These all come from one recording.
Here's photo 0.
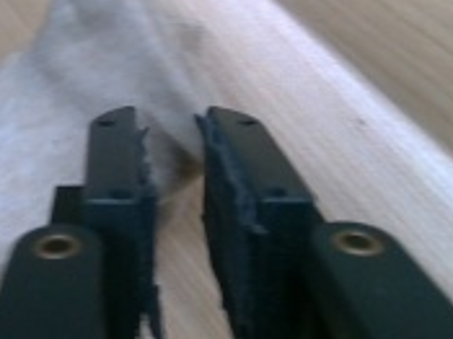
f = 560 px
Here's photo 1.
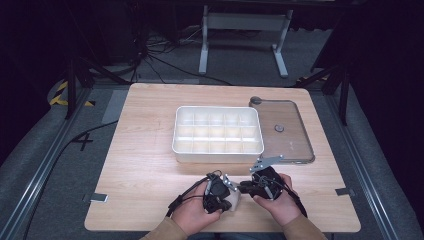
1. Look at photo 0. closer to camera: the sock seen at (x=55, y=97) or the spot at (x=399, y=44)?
sock seen at (x=55, y=97)
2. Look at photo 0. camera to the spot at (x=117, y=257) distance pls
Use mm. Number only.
68
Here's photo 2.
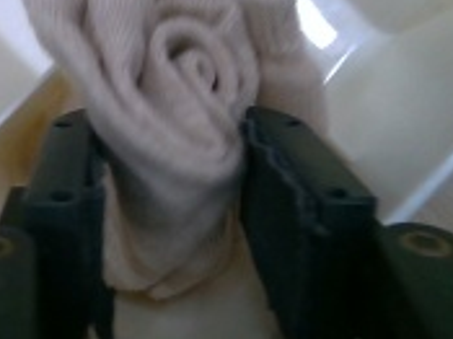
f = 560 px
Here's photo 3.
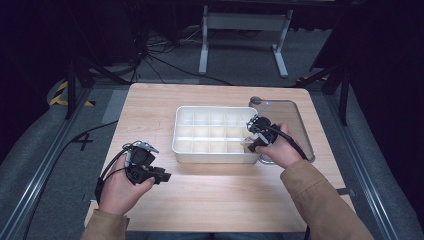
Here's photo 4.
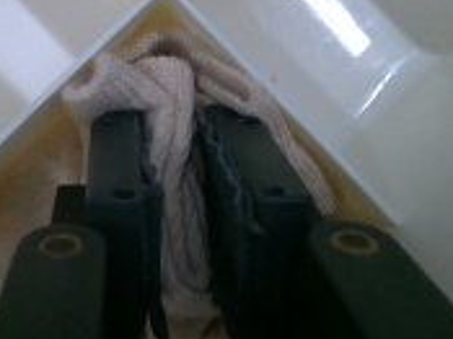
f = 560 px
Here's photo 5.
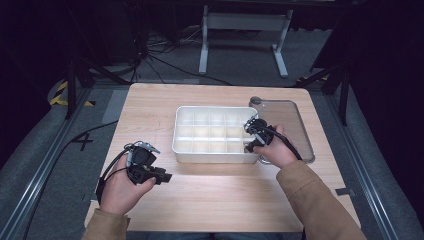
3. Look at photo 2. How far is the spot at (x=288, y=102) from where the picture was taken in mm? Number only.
101
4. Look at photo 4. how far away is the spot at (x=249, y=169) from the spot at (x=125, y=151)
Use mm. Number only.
18
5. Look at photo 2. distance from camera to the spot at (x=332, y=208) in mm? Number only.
72
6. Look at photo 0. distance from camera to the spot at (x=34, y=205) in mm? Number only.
102
